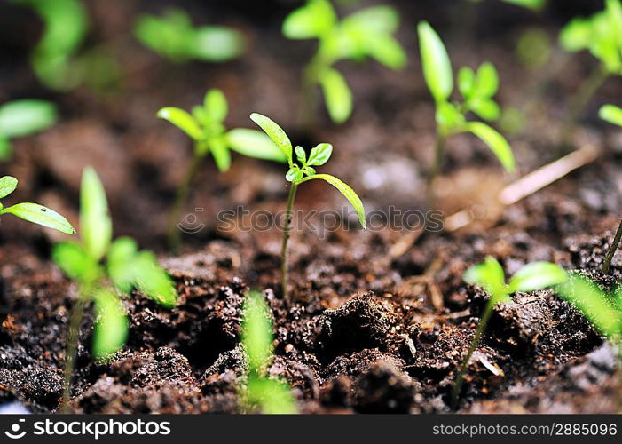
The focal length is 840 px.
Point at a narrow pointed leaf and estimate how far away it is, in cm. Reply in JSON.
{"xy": [345, 194], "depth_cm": 19.1}
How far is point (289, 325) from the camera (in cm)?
20.9
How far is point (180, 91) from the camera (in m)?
0.30
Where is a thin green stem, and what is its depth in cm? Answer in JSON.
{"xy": [73, 346], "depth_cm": 19.7}
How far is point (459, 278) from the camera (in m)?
0.22
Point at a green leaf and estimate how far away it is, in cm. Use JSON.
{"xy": [94, 216], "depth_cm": 21.1}
